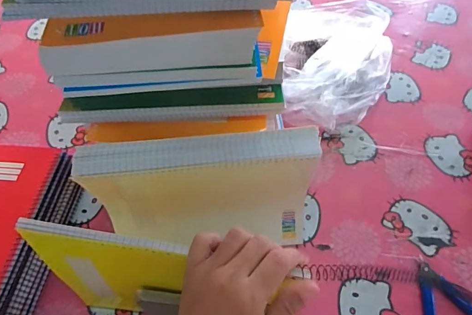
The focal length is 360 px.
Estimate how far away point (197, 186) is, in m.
0.416
